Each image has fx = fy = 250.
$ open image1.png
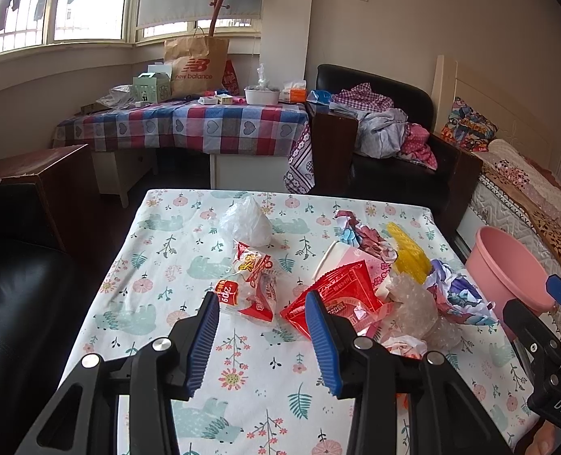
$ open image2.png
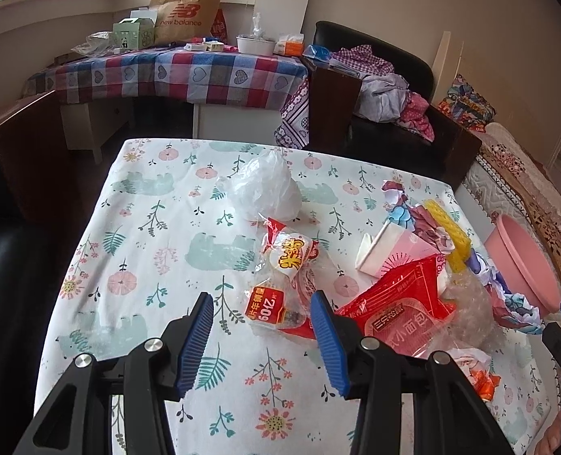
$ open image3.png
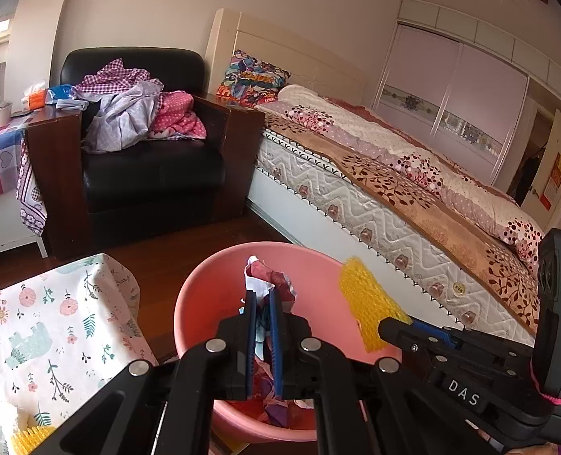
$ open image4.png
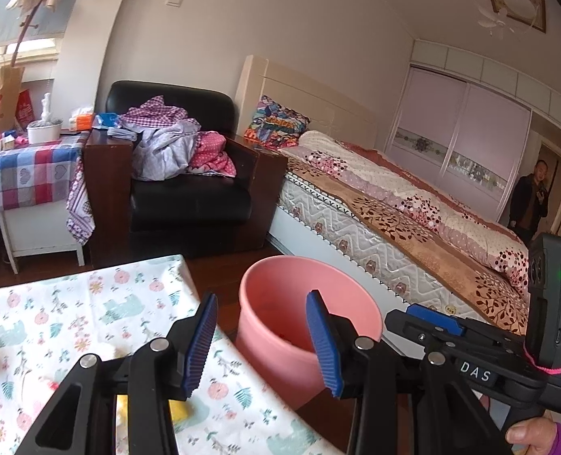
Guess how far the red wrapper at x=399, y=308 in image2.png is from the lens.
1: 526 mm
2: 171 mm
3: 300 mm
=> 2
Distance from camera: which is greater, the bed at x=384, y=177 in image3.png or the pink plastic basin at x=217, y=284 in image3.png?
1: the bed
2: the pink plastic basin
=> 1
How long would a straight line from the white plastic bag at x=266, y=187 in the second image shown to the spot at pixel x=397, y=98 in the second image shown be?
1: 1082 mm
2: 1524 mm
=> 1
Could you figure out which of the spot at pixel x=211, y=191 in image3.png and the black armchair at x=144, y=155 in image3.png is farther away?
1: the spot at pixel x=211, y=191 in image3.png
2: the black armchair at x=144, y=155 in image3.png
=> 1
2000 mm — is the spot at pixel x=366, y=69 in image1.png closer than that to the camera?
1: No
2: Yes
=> 2
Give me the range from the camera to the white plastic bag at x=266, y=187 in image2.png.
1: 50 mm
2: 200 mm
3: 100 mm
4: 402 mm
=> 2
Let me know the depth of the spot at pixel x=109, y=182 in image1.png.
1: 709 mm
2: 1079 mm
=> 2
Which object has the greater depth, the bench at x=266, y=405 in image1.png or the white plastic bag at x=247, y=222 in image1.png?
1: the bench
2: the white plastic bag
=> 2
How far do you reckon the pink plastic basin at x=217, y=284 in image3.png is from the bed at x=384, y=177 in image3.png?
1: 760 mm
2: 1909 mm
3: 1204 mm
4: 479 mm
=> 1
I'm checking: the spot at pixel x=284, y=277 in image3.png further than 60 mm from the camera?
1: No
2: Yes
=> 2
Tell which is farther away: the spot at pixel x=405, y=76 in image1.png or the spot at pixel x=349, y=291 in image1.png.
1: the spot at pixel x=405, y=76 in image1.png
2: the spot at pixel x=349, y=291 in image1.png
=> 1
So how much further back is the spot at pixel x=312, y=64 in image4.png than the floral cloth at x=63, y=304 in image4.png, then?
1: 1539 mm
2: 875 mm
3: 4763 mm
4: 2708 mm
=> 1
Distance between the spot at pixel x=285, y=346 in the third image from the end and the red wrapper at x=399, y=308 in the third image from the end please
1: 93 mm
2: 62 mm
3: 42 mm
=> 1
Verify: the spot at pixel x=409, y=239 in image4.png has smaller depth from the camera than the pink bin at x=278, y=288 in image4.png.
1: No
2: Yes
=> 1
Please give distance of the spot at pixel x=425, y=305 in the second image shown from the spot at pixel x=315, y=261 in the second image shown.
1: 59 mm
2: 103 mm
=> 2
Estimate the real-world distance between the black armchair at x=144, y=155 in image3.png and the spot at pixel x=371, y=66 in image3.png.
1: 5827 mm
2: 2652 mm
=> 2
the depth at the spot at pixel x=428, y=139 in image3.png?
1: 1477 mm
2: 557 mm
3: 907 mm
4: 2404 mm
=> 4
